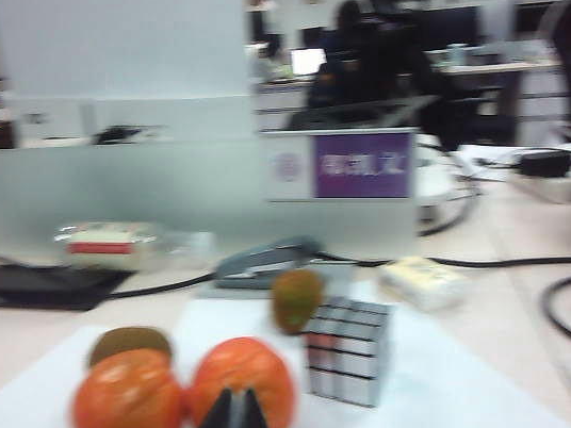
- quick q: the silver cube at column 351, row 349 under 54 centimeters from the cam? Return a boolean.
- True
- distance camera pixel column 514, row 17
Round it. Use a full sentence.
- The distance between the lens and pixel column 514, row 17 is 420 centimeters.
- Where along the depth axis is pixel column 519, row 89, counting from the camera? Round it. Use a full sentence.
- From the lens, pixel column 519, row 89 is about 358 centimeters away.
